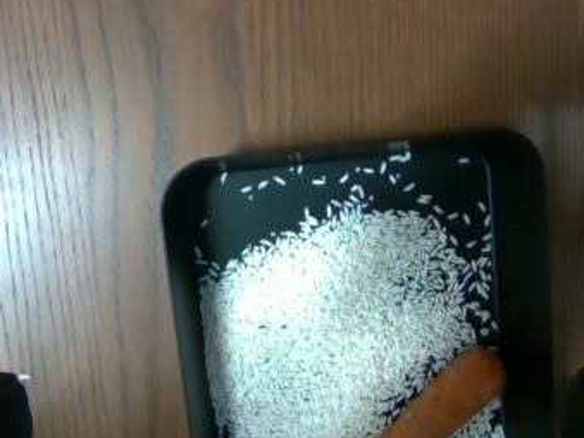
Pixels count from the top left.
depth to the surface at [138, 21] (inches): 11.1
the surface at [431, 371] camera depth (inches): 12.7
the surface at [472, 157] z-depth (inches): 12.1
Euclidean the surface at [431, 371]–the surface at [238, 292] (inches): 4.7
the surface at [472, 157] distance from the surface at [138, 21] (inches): 7.6
